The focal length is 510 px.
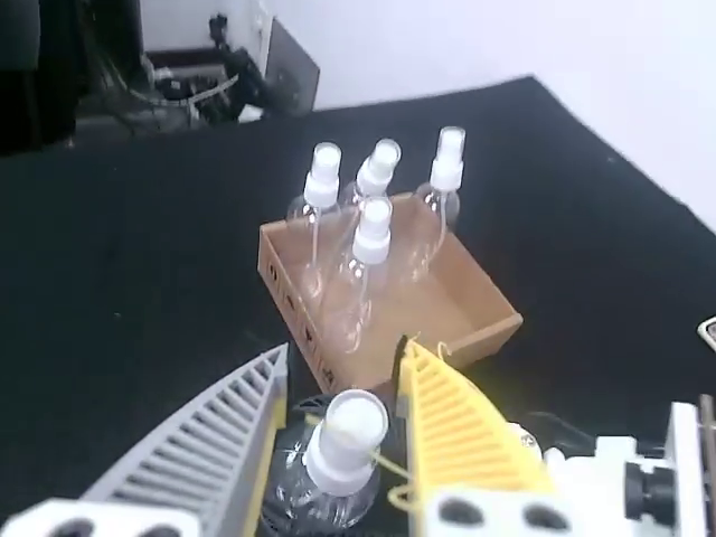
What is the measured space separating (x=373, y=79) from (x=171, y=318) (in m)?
0.89

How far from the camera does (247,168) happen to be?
0.52 metres

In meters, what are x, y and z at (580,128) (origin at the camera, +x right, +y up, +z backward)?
(0.320, 0.181, -0.695)

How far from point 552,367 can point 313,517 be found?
0.985 ft

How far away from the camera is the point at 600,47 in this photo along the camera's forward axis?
2.220 feet

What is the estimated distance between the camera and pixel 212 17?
5.654 feet

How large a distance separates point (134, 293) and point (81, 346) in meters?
0.06

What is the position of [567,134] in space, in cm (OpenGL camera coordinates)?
(29.6, 16.8, -67.9)

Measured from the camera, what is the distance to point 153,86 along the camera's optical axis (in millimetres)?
1792

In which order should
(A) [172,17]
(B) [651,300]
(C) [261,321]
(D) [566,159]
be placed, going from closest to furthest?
(C) [261,321], (B) [651,300], (D) [566,159], (A) [172,17]

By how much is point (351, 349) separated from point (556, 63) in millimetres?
572

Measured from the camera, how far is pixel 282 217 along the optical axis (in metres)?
0.48

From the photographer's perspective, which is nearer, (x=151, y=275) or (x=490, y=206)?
(x=151, y=275)

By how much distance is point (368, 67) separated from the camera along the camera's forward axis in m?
1.13

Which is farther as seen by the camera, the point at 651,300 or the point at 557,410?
the point at 651,300

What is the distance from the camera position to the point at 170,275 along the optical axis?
0.42 meters

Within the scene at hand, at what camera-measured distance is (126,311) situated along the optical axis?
0.39m

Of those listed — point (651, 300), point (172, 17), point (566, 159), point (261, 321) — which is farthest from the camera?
point (172, 17)

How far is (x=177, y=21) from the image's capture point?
173.4 centimetres

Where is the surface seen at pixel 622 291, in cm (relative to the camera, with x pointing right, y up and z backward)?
(27.7, -3.0, -51.0)

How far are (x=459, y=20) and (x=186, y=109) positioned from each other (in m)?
1.19

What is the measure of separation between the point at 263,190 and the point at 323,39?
34.69 inches

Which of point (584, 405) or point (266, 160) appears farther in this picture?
point (266, 160)
